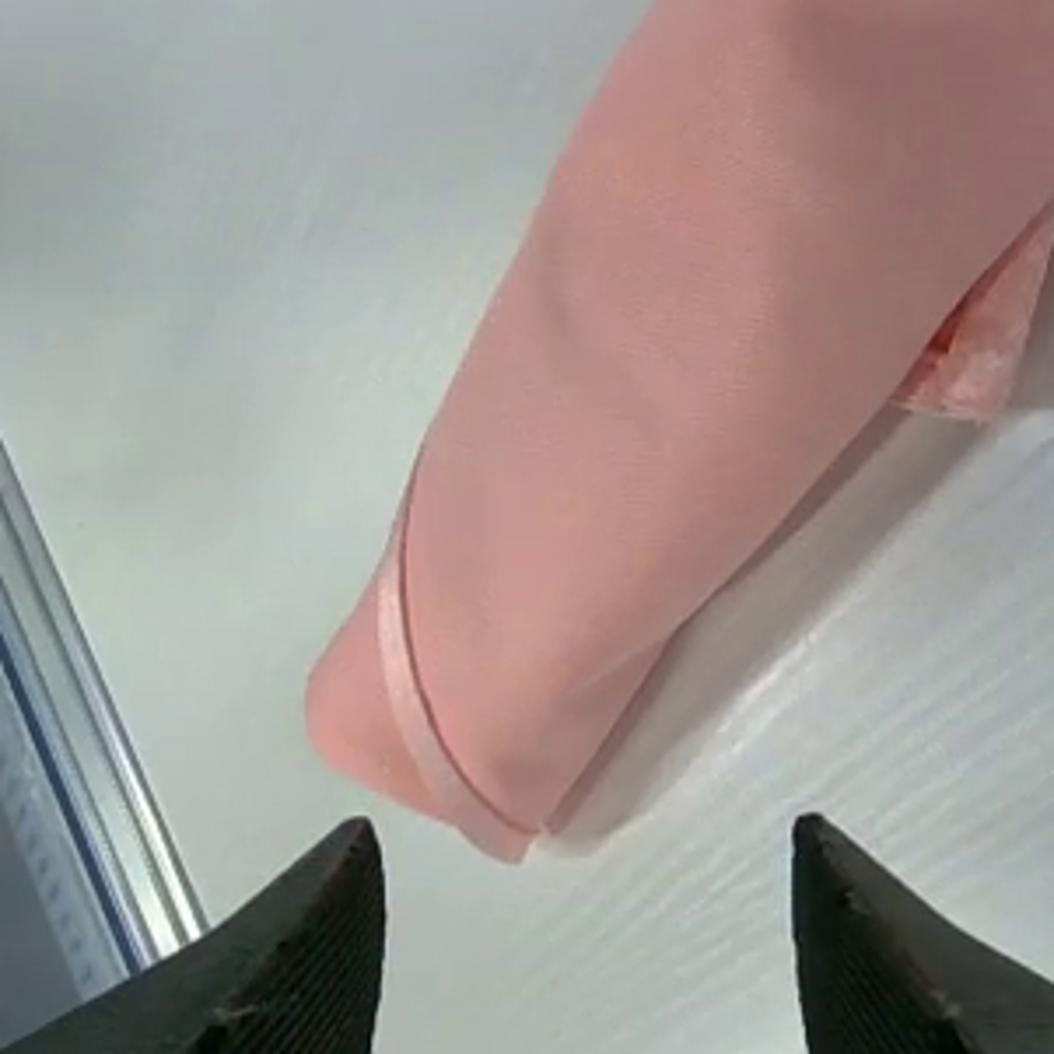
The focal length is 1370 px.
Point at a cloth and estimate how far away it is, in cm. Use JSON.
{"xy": [905, 22], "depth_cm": 13.6}
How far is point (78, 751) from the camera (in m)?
0.439
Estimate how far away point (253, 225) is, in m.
0.289
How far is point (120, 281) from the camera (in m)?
0.344
